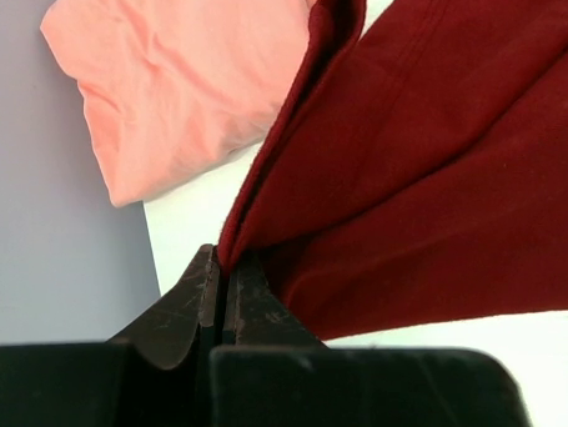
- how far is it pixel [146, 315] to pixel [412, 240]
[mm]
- 129 mm
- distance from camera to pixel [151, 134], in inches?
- 13.6 in
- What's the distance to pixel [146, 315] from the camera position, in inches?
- 3.6 in
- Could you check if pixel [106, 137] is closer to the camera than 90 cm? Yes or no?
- yes
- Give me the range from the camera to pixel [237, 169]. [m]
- 0.345 m
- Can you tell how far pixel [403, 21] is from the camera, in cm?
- 18.9 cm
